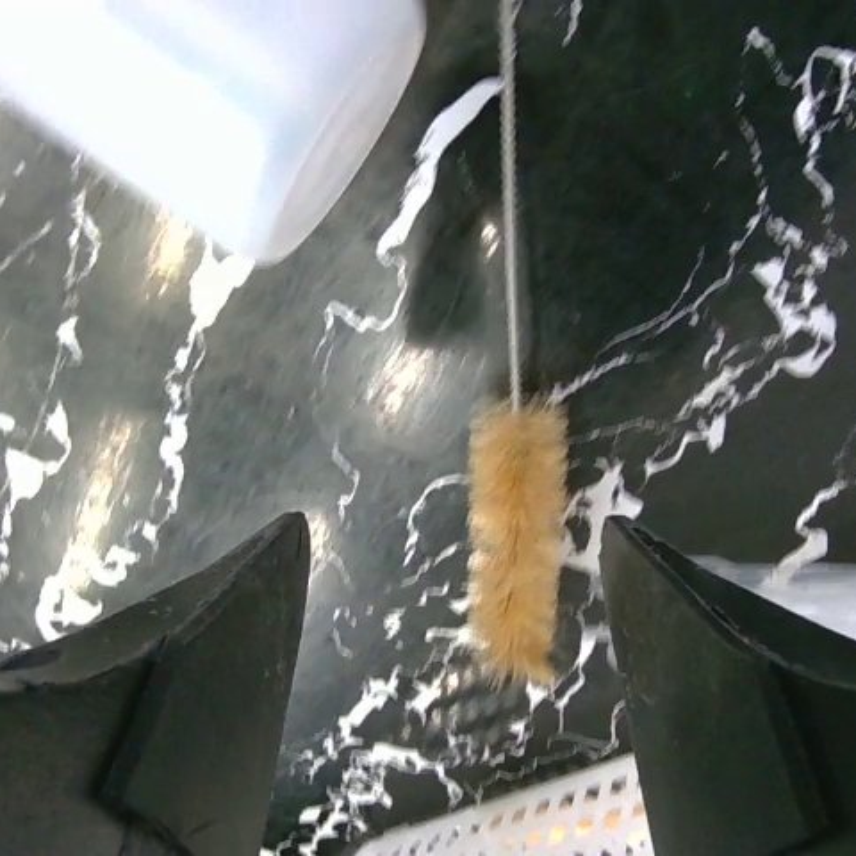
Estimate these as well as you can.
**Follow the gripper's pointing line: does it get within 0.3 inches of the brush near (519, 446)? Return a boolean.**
False

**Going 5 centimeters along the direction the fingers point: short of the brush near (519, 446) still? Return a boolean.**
False

